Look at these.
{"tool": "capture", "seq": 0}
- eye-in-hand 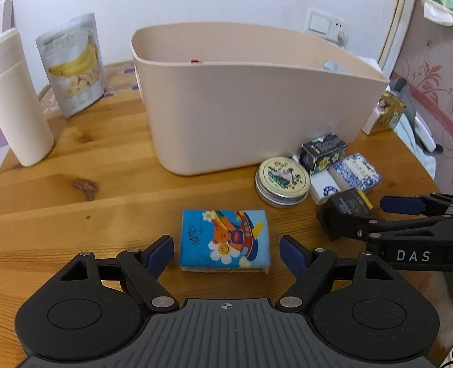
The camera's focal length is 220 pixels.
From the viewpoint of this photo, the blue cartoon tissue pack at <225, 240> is 13.9 cm away.
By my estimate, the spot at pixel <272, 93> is 14.4 cm from the camera.
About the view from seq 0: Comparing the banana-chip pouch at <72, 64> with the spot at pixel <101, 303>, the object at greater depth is the banana-chip pouch at <72, 64>.
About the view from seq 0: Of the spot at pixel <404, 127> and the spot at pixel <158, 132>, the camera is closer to the spot at pixel <158, 132>.
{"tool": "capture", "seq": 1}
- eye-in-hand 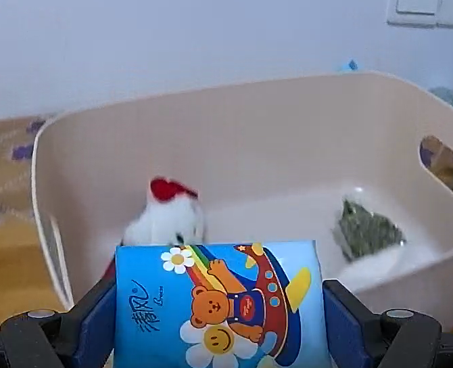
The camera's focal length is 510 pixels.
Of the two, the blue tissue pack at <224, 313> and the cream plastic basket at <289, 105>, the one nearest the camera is the blue tissue pack.
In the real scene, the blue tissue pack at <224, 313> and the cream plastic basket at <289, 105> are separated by 27.5 cm, point to point.
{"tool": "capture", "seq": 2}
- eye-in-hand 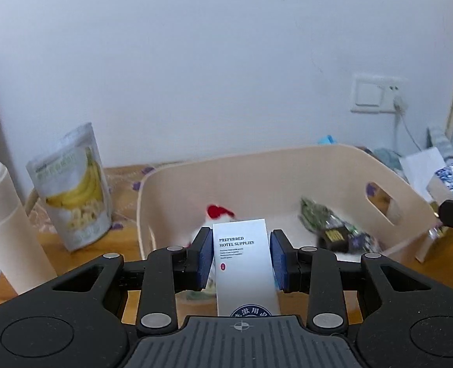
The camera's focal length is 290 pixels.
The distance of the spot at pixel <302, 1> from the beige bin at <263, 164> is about 34.4 cm.
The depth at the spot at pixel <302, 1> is 46.0 cm.
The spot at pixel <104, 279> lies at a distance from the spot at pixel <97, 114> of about 50.7 cm.
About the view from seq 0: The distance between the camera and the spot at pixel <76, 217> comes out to 16.7 cm.
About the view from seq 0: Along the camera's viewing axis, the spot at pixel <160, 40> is 23.7 cm out.
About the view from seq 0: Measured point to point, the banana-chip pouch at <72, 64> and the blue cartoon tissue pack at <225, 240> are 32.6 cm apart.
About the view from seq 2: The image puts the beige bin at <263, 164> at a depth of 37.3 cm.
